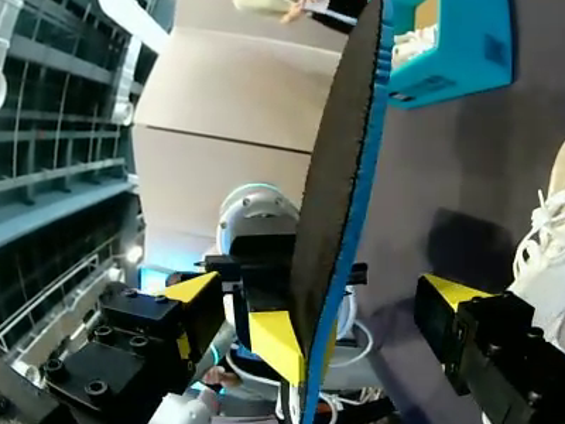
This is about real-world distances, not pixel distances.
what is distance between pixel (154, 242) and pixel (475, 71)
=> Looks like 2.17 m.
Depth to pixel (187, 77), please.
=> 1.58 m or so.
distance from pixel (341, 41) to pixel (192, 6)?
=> It comes to 1.03 m.
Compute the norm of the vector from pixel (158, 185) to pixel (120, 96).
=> About 4.51 m.
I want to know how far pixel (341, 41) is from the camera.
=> 1.68 m or so.
